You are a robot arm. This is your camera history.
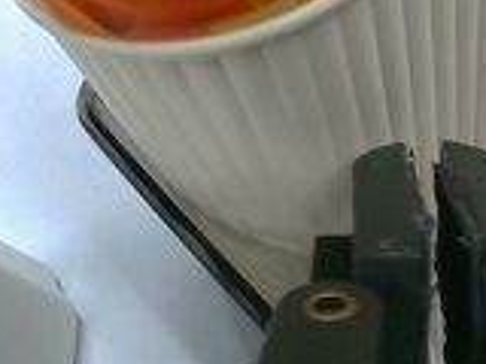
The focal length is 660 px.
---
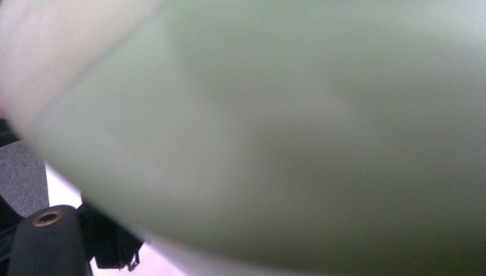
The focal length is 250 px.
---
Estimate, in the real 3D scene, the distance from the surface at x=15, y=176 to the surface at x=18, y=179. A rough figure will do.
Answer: roughly 0.02 metres
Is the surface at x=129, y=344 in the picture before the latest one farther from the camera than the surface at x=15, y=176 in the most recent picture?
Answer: no
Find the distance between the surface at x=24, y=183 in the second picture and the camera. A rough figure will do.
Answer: roughly 1.00 metres
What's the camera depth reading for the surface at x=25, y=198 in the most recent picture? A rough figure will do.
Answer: roughly 0.99 metres
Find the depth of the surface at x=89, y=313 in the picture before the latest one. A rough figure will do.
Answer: roughly 0.20 metres
